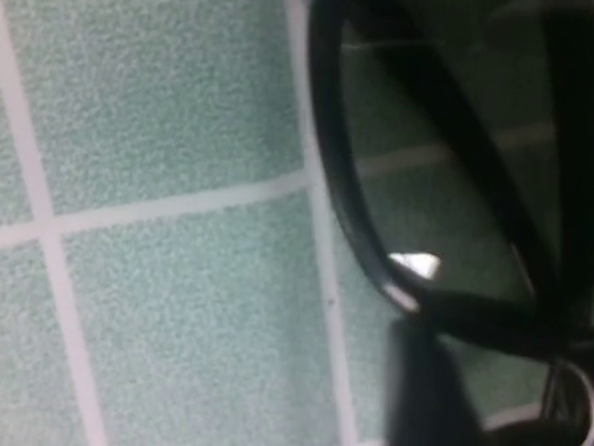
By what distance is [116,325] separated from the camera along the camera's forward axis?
0.12 meters

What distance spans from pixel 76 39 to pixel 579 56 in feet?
0.24

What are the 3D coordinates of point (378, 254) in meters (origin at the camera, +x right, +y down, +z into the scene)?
(0.012, 0.005, 0.125)

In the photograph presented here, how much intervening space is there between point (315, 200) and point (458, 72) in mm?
28

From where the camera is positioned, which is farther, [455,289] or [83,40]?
[455,289]

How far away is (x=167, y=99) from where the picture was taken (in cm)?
11.2

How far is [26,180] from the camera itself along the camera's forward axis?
0.363 feet

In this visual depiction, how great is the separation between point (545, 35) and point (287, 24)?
0.04 metres

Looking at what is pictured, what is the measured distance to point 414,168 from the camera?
0.12m

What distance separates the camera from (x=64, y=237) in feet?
0.37

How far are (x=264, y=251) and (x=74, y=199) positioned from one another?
0.03 m

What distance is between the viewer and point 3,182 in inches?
4.33

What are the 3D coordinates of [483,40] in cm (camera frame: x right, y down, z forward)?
(2.7, -2.6, 11.9)

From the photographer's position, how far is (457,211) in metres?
0.13

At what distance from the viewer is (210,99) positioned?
0.11m

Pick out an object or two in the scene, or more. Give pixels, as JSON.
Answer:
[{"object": "glasses", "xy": [462, 124]}]

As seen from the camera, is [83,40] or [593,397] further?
[593,397]
